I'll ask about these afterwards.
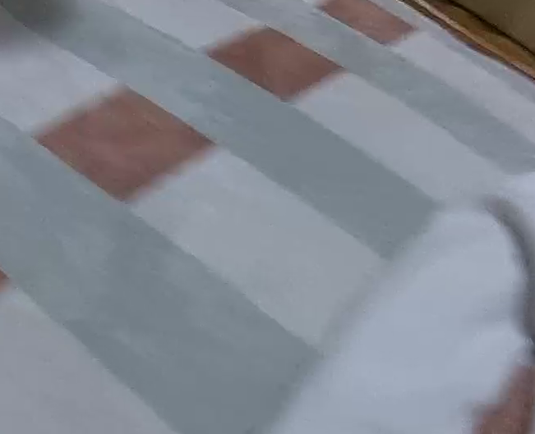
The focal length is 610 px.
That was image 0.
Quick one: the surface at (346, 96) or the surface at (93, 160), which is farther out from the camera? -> surface at (346, 96)
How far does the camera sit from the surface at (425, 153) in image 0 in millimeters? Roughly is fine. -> 369
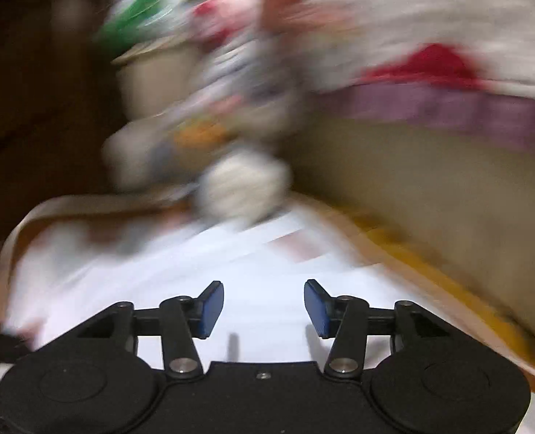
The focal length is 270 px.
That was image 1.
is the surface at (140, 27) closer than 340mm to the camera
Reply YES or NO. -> NO
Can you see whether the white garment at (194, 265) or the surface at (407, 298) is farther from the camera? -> white garment at (194, 265)
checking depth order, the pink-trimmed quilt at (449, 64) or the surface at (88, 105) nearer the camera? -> pink-trimmed quilt at (449, 64)
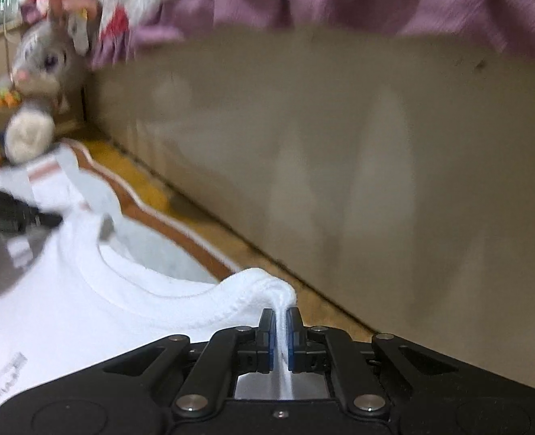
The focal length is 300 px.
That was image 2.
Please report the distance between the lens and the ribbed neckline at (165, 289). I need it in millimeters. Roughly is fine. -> 199
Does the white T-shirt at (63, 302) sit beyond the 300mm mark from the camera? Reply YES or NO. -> NO
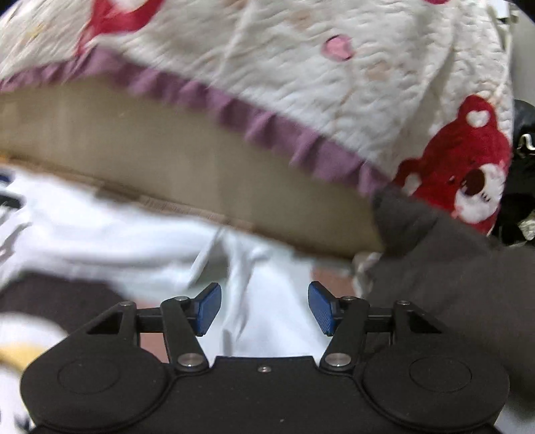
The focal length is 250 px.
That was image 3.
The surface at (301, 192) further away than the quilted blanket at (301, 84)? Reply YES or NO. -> YES
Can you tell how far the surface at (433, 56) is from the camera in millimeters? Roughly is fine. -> 194
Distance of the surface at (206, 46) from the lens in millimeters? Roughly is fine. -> 238
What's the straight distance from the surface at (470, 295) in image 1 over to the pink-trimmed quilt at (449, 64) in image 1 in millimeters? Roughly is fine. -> 239
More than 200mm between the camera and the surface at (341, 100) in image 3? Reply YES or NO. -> YES
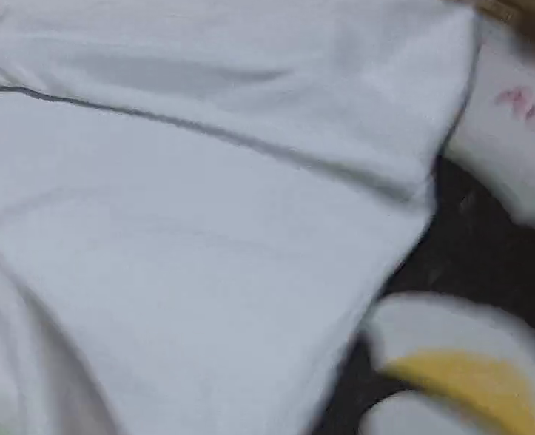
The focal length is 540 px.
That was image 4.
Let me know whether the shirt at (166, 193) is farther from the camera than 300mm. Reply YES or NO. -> YES
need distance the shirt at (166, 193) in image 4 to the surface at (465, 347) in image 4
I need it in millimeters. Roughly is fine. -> 210
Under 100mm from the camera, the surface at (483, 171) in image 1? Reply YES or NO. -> NO
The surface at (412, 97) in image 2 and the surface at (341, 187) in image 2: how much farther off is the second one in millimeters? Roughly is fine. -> 53
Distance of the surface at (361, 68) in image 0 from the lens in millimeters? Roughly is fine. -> 422
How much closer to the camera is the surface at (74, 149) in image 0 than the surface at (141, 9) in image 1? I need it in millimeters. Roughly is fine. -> 152
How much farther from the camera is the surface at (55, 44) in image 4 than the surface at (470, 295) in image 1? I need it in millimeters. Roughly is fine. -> 212
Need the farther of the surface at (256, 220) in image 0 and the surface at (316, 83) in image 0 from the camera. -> surface at (316, 83) in image 0
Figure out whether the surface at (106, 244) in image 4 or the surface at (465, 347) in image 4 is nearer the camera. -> surface at (465, 347) in image 4
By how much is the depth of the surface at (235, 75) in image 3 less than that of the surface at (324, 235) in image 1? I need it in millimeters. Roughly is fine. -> 120
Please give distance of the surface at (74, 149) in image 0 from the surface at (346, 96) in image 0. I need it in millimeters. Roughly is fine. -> 176
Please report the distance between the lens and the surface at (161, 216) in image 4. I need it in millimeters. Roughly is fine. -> 352
